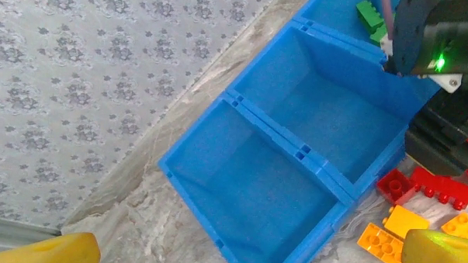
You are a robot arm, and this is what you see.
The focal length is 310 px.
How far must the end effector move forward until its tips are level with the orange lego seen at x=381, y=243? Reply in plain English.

Around 20.9 centimetres to go.

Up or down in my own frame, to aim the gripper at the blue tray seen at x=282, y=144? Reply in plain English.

For pointing at the blue tray seen at x=282, y=144, the required vertical shift in the tool frame is down.

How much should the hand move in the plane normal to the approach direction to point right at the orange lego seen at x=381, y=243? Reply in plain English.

Shift 16.4 centimetres to the right and 20.9 centimetres down.

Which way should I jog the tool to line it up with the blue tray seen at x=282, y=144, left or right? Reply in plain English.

Right, no doubt.

